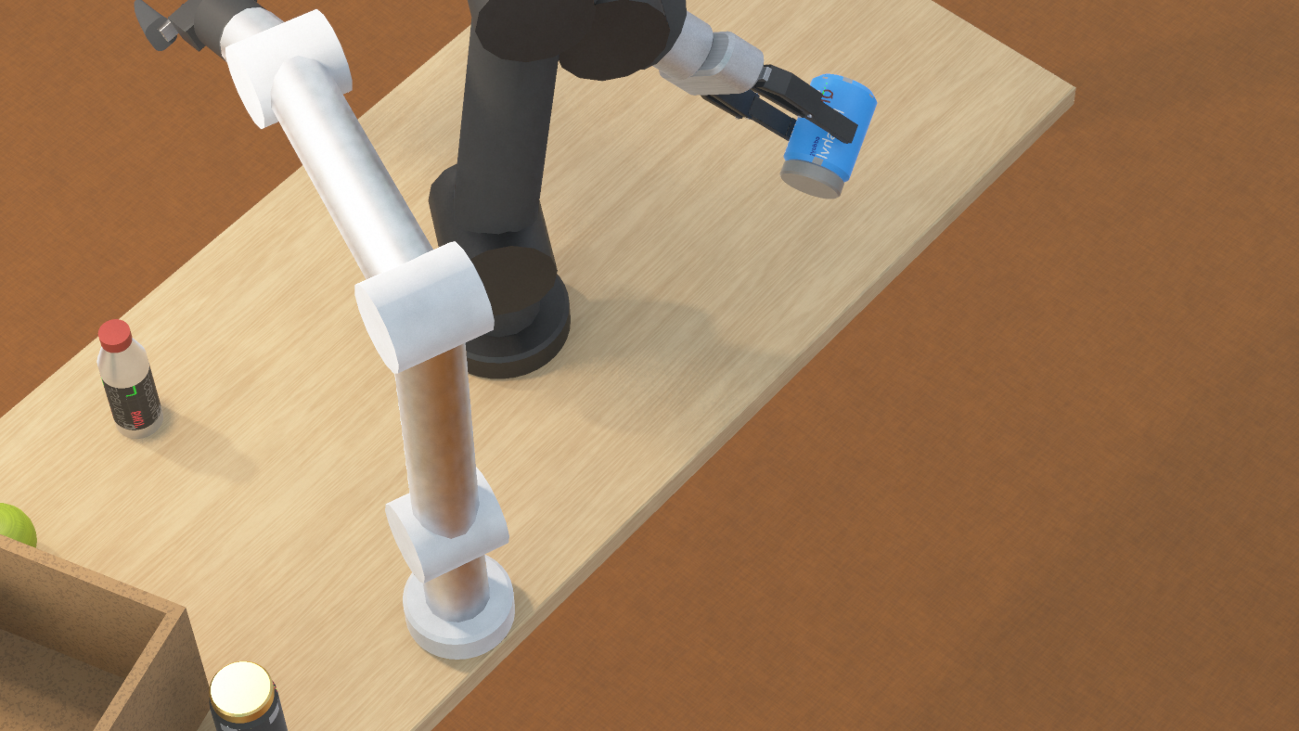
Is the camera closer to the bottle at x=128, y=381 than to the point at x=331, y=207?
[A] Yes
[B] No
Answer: B
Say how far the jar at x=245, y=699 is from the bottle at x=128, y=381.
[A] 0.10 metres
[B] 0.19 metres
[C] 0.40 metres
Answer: C
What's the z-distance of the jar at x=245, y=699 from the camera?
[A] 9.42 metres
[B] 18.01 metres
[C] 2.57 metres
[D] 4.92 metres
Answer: C
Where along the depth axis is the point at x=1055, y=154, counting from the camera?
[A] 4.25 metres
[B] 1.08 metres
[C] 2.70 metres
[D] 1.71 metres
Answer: A
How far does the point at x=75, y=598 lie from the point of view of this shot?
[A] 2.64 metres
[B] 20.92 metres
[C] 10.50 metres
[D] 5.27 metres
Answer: A
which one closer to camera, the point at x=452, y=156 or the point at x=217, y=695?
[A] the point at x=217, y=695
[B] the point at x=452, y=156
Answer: A
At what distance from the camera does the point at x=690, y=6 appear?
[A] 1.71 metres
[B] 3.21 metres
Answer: B
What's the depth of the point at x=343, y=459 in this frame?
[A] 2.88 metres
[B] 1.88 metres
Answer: A
